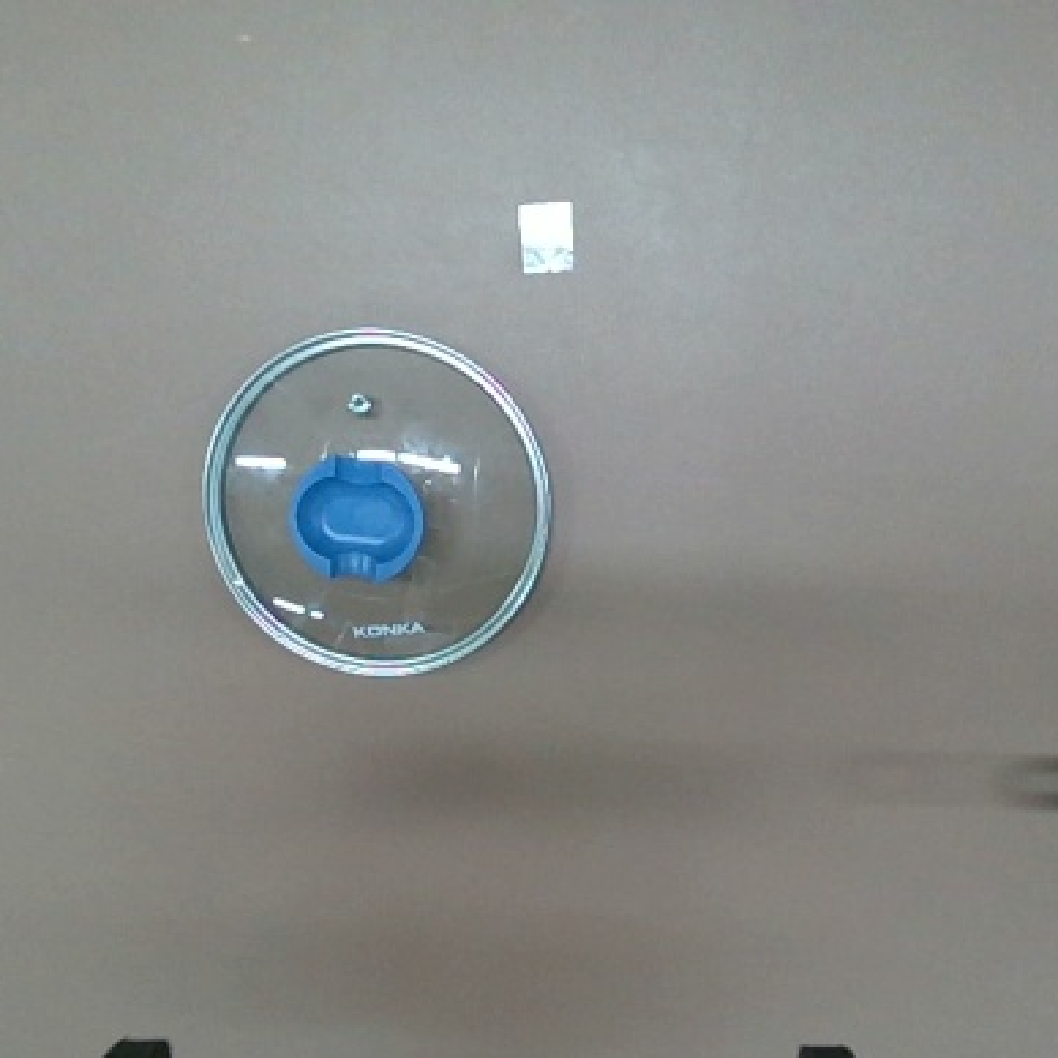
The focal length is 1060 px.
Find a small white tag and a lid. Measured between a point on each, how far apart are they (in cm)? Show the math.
Small white tag: pixel (543, 224), depth ≈ 49.5 cm
Lid: pixel (374, 475), depth ≈ 48.8 cm
Difference in the image plane ≈ 14.3 cm
Depth difference = 49.5 - 48.8 = 0.7 cm
Straight-line distance = √(difference in the image plane² + depth difference²) = √(14.3² + 0.7²) = 14.3 cm
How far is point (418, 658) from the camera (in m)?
0.546
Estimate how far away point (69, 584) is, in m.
0.543
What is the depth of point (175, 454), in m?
0.525
